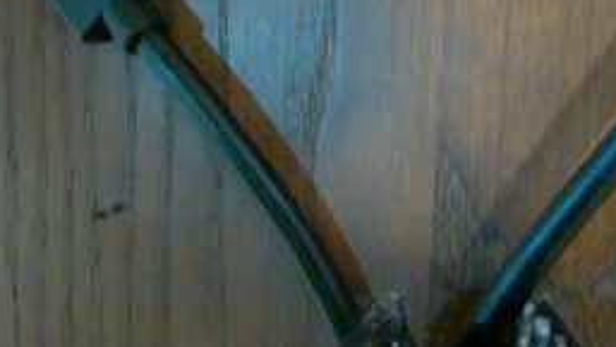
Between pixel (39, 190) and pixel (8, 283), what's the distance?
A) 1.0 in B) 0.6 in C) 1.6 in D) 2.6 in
B) 0.6 in
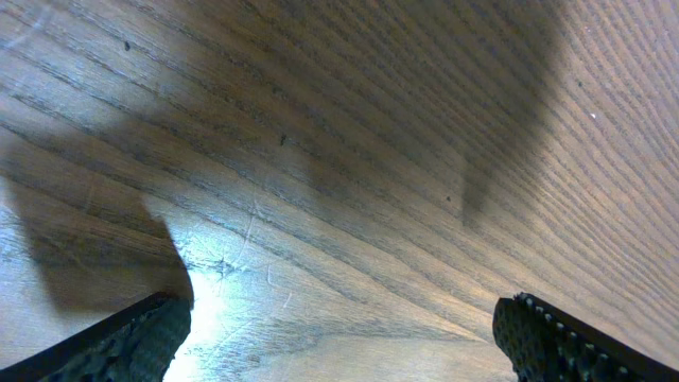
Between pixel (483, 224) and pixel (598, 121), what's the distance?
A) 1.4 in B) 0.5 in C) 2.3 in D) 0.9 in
C) 2.3 in
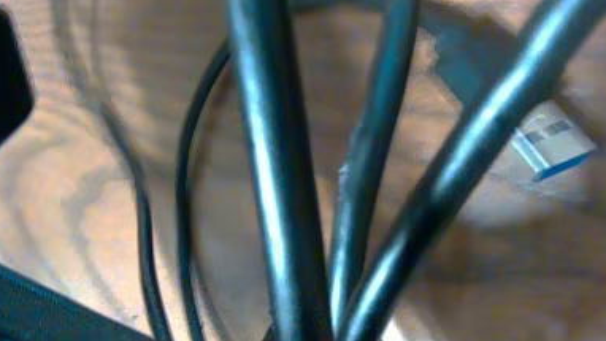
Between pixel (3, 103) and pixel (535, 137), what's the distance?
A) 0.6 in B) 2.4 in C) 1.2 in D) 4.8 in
D) 4.8 in
